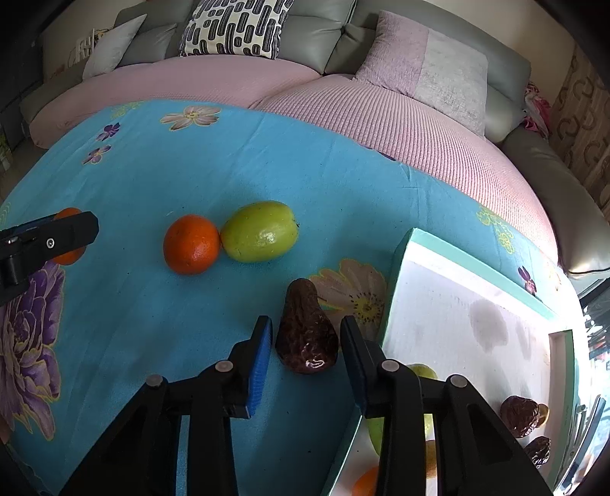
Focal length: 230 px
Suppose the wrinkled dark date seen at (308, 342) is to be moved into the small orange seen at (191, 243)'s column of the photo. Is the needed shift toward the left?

yes

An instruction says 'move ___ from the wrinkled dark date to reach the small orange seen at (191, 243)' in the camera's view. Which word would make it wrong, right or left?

right

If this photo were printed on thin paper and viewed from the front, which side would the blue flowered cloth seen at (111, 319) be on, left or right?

left

